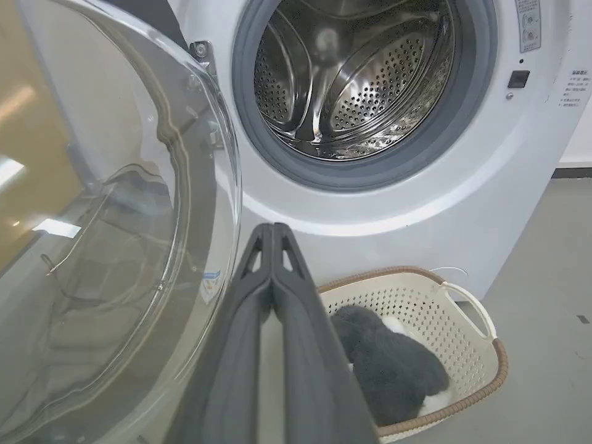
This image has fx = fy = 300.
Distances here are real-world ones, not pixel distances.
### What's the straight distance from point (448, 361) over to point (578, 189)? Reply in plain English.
As the crow flies, point (448, 361) to point (578, 189) is 91.6 centimeters.

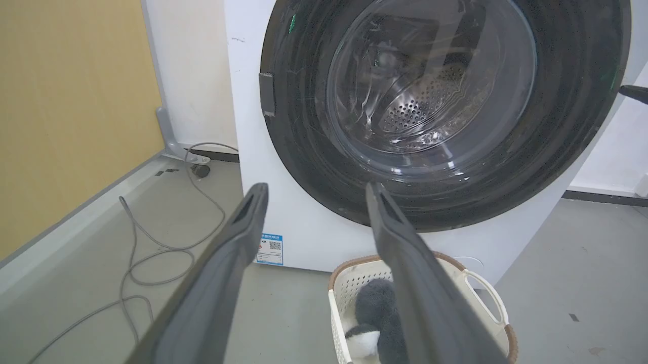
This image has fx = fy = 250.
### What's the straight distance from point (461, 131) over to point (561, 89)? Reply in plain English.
As the crow flies, point (461, 131) to point (561, 89) is 14.7 centimeters.

